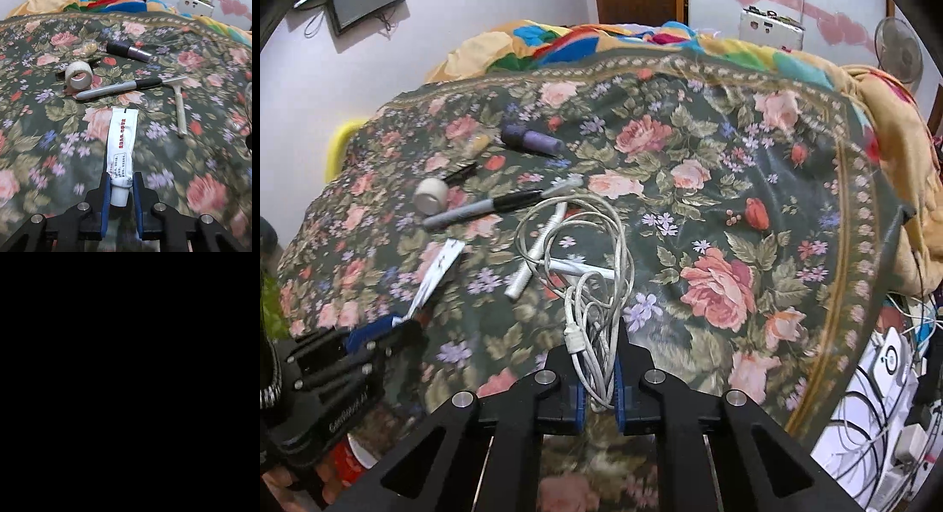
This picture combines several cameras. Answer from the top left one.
Question: I'm trying to tell which is farther from the camera, the white ointment tube at (122, 140) or the grey marker at (117, 88).
Answer: The grey marker.

Question: Give me the width of the white ointment tube at (122, 140), please.
Answer: 0.022 m.

Question: Estimate the distance between the camera and the purple lipstick at (130, 50).
Answer: 0.244 m.

